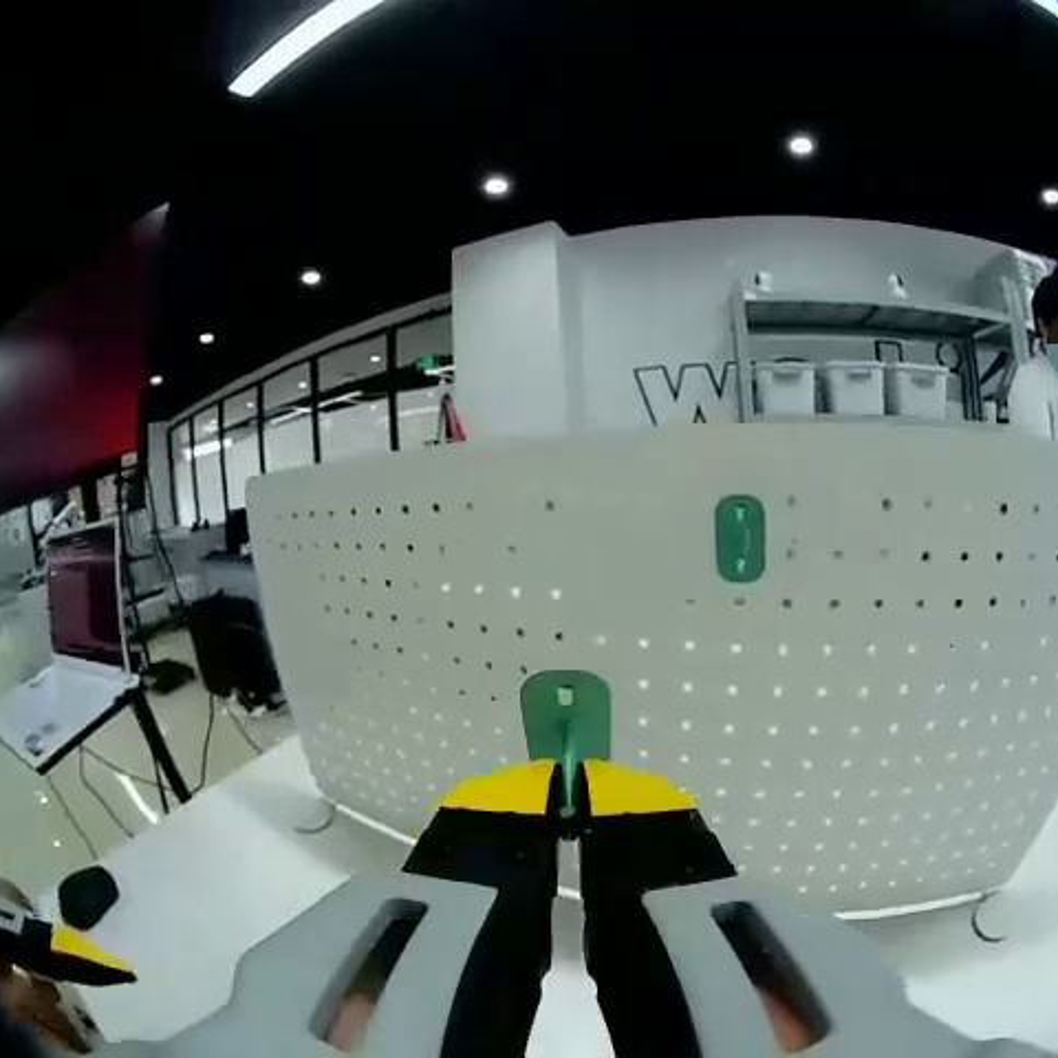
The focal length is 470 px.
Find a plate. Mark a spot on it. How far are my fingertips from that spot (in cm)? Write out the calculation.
Where the fingertips would meet: pixel (608, 734), depth ≈ 12.8 cm
Plate: pixel (739, 538), depth ≈ 22.3 cm
Forward = object depth − fingertip depth = 22.3 − 12.8 = 9.5 cm
Right of the fingertips ≈ 7.4 cm
Down from the fingertips ≈ -5.8 cm
Total distance = √(forward² + right² + down²) = √(9.5² + 7.4² + (-5.8)²) = 13.4 cm
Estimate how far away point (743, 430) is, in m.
0.211
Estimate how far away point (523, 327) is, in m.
2.425
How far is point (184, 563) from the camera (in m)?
3.654
